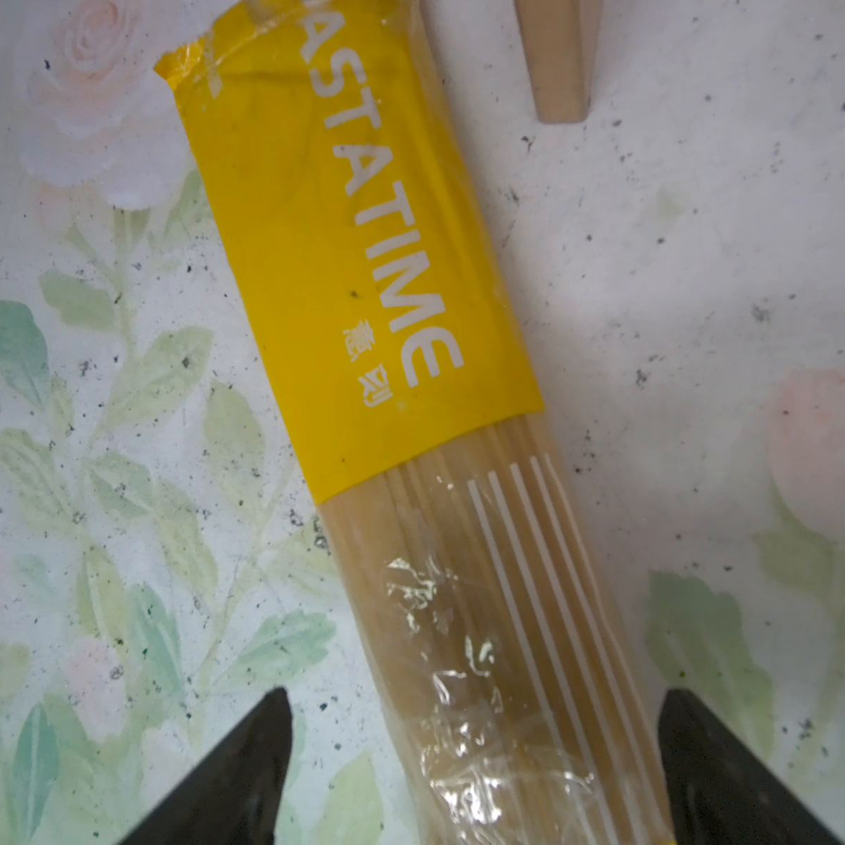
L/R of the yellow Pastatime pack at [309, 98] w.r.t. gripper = Left
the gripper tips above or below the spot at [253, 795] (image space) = Above
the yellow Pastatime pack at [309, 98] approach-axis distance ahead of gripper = 10.4 cm
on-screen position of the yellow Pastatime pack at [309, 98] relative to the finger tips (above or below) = Above
